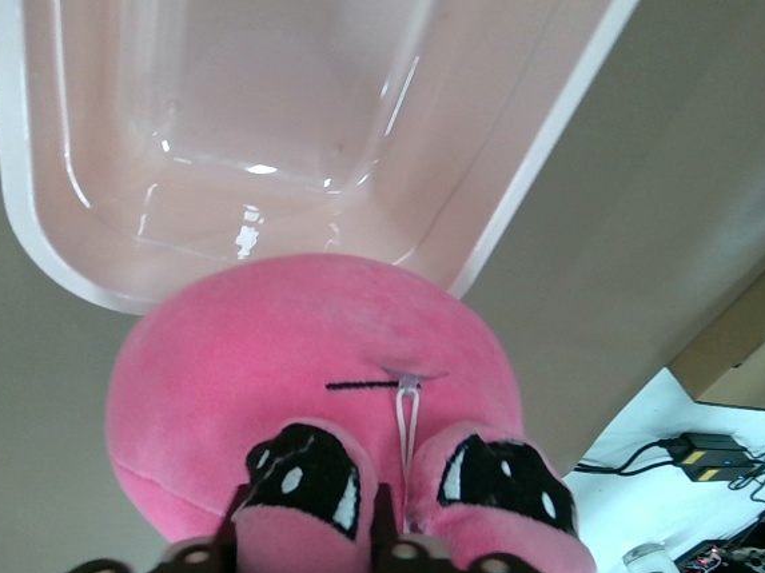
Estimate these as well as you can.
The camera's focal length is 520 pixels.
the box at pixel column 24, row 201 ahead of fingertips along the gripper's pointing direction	7 cm
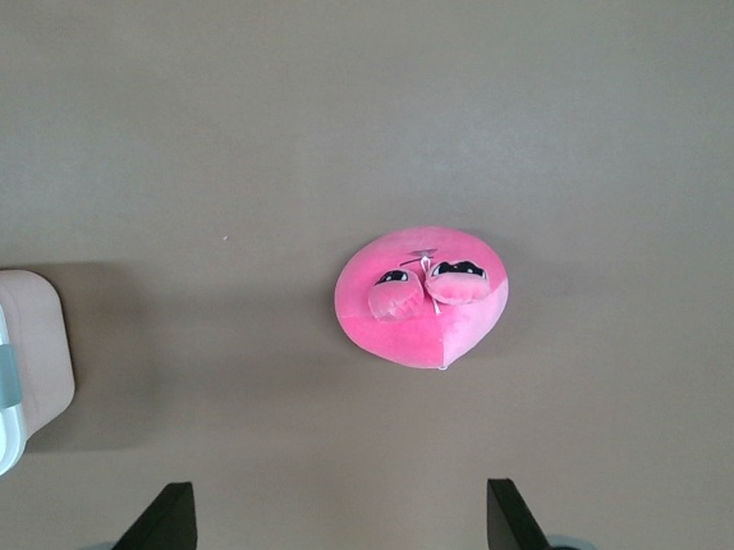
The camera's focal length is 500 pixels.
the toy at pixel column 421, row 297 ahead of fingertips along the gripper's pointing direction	28 cm
